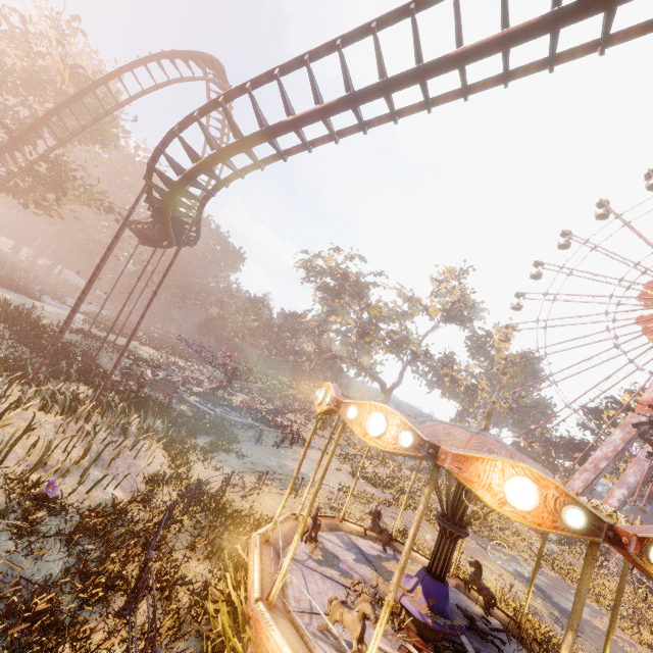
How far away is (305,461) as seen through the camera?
862 inches

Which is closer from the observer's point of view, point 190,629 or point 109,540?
point 190,629

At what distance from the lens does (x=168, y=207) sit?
1245cm

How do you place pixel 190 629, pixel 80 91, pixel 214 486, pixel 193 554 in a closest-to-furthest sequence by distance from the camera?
1. pixel 190 629
2. pixel 193 554
3. pixel 214 486
4. pixel 80 91

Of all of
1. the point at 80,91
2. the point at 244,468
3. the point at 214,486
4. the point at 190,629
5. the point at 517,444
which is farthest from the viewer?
the point at 517,444

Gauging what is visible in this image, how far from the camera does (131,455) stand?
11.9m

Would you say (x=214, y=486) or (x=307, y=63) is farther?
(x=214, y=486)

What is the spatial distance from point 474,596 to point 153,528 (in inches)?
357

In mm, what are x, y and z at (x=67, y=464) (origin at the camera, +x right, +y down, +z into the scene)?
(-7192, 3844, 9078)

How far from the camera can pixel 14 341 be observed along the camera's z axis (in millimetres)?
17328

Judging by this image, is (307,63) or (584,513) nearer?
(584,513)

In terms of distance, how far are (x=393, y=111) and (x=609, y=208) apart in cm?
5197

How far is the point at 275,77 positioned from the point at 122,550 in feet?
40.7

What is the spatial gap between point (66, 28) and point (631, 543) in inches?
1641

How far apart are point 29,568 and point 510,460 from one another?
8.39 meters

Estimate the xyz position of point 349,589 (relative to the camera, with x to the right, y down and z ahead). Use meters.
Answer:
(0.50, 5.77, 7.17)

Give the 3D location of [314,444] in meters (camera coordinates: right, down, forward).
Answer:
(-1.01, 10.19, 28.23)

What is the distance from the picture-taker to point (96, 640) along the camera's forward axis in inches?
207

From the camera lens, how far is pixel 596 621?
1698cm

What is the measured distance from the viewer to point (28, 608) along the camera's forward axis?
527cm

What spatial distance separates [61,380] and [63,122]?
643 inches

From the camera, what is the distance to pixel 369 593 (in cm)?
718

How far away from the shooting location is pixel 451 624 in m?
6.49
